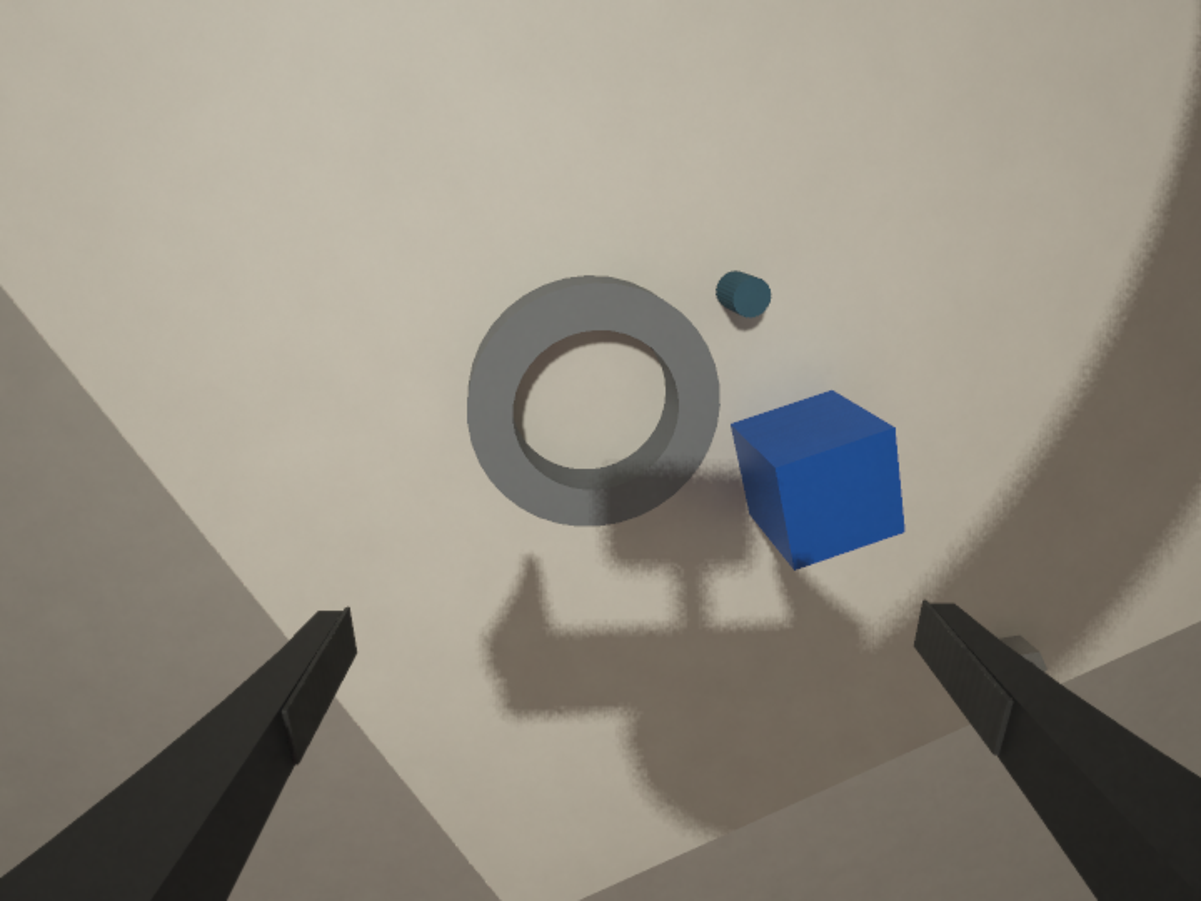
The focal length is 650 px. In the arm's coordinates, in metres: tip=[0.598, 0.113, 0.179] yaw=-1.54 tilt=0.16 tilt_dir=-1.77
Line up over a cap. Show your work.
Cap: at (743, 294)
Going straight down, the gripper lands at: (545, 363)
Error right in the image ≈ 0.086 m
Error up in the image ≈ 0.033 m
Image right, in the arm's axes = (cos(yaw), sin(yaw)) = (cos(-1.54), sin(-1.54)) = (0.031, -1.000)
Image up, in the arm's axes = (-sin(yaw), cos(yaw)) = (1.000, 0.031)
Move = error right * image right + error up * image up = 0.086 * (0.031, -1.000) + 0.033 * (1.000, 0.031) = (0.036, -0.085) m
New position = tip + move = (0.598, 0.113) + (0.036, -0.085) = (0.634, 0.028) m
Distance to move = sqrt(0.036^2 + (-0.085)^2) = 0.092 m
Already lined up (within 0.02 m)? 0.092 >= 0.02, so no
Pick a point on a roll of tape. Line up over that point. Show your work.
Roll of tape: at (629, 474)
Going straight down, the gripper lands at: (545, 363)
Error right in the image ≈ 0.037 m
Error up in the image ≈ -0.052 m
Image right, in the arm's axes = (cos(yaw), sin(yaw)) = (cos(-1.54), sin(-1.54)) = (0.031, -1.000)
Image up, in the arm's axes = (-sin(yaw), cos(yaw)) = (1.000, 0.031)
Move = error right * image right + error up * image up = 0.037 * (0.031, -1.000) + (-0.052) * (1.000, 0.031) = (-0.051, -0.039) m
New position = tip + move = (0.598, 0.113) + (-0.051, -0.039) = (0.547, 0.074) m
Distance to move = sqrt((-0.051)^2 + (-0.039)^2) = 0.064 m
Already lined up (within 0.02 m)? 0.064 >= 0.02, so no
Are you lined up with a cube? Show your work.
Cube: at (819, 478)
Going straight down, the gripper lands at: (545, 363)
Error right in the image ≈ 0.115 m
Error up in the image ≈ -0.043 m
Image right, in the arm's axes = (cos(yaw), sin(yaw)) = (cos(-1.54), sin(-1.54)) = (0.031, -1.000)
Image up, in the arm's axes = (-sin(yaw), cos(yaw)) = (1.000, 0.031)
Move = error right * image right + error up * image up = 0.115 * (0.031, -1.000) + (-0.043) * (1.000, 0.031) = (-0.039, -0.116) m
New position = tip + move = (0.598, 0.113) + (-0.039, -0.116) = (0.559, -0.003) m
Distance to move = sqrt((-0.039)^2 + (-0.116)^2) = 0.122 m
Lined up (within 0.02 m)? 0.122 >= 0.02, so no
